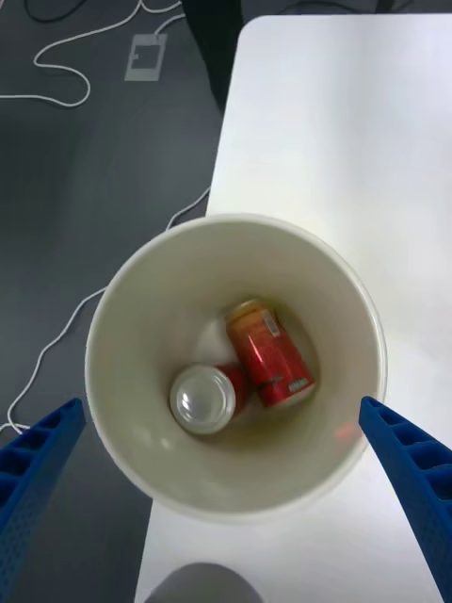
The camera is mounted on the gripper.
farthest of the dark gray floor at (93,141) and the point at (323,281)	The dark gray floor at (93,141).
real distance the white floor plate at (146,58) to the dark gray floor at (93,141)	42.0 cm.
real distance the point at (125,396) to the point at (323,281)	18.2 cm.
